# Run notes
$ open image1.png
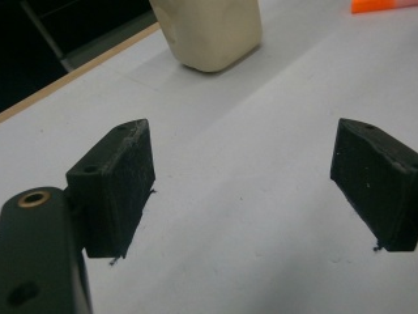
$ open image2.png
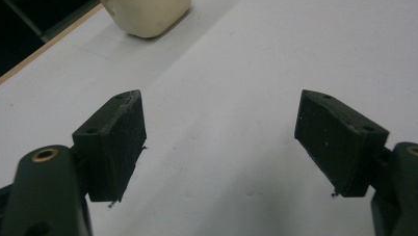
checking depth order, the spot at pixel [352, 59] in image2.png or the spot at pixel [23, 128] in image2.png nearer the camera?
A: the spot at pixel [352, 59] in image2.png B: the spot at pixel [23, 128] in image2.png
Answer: A
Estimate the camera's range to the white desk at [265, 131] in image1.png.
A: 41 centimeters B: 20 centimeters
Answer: B
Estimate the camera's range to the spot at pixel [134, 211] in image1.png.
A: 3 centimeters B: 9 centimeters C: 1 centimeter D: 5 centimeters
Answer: B
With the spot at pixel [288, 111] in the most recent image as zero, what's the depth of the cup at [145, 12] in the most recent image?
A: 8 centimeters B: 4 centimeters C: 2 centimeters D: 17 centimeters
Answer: A
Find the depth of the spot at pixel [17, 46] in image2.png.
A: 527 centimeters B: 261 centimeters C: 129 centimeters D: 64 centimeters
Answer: C
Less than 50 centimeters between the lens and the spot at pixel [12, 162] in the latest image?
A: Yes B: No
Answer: A
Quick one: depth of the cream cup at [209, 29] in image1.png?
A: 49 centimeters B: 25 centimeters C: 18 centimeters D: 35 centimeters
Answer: B
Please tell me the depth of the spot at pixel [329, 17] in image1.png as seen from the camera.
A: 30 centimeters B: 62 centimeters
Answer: A
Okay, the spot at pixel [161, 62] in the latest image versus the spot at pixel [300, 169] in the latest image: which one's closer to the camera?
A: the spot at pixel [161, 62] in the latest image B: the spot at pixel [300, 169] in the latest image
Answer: B
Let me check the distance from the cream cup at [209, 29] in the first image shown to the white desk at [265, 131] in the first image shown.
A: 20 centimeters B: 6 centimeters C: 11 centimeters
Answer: C
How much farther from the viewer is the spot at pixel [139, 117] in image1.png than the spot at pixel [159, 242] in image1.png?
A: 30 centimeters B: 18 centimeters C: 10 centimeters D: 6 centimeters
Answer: C
